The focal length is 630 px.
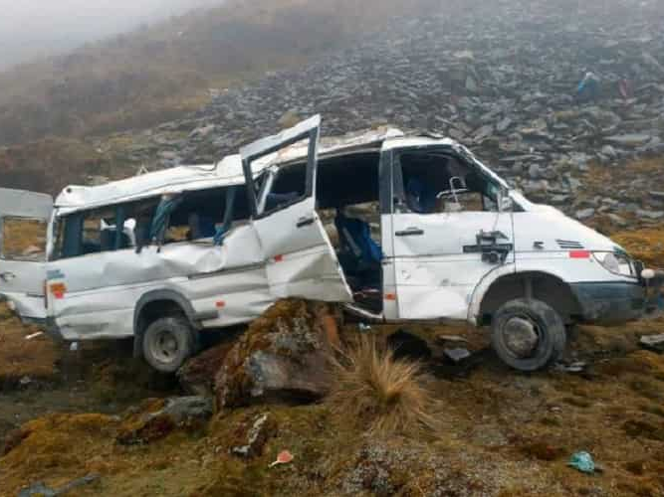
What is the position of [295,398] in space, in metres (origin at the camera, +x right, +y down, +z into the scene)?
(-0.32, 1.32, 5.53)

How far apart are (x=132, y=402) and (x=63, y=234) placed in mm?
2418

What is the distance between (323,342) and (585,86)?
58.7 ft

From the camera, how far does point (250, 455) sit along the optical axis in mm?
4630

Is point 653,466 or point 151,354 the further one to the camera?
point 151,354

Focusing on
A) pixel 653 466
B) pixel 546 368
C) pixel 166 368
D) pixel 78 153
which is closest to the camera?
pixel 653 466

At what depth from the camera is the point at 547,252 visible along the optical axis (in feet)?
20.2

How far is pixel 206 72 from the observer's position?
3201 cm

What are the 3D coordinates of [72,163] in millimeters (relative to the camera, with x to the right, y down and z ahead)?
(-8394, -2750, 20162)

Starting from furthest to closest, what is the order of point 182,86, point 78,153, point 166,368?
point 182,86 > point 78,153 > point 166,368

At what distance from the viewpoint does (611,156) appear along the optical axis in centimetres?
1694

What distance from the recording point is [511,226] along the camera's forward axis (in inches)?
248

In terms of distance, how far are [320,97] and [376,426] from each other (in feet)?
67.9

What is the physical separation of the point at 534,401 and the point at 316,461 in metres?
2.18

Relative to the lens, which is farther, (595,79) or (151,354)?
(595,79)

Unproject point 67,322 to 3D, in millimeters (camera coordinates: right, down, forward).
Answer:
(-3402, 953, 8017)

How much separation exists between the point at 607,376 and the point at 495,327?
1240 mm

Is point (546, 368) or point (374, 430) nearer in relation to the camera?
point (374, 430)

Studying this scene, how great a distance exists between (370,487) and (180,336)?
155 inches

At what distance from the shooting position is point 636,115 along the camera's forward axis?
1916cm

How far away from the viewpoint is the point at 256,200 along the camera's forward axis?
6.88 metres

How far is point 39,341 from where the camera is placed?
30.8ft

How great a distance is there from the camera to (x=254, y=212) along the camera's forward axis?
686 centimetres
